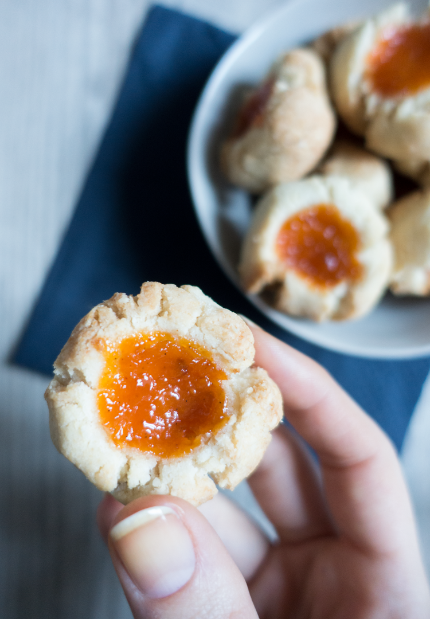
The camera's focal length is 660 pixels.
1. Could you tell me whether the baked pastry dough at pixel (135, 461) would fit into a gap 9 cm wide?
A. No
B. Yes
B. Yes
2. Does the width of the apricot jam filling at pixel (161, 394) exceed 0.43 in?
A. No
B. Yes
B. Yes
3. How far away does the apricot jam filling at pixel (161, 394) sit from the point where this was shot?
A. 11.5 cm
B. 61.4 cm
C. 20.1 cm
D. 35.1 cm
A. 11.5 cm
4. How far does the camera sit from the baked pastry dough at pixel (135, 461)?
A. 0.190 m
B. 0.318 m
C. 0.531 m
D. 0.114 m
D. 0.114 m
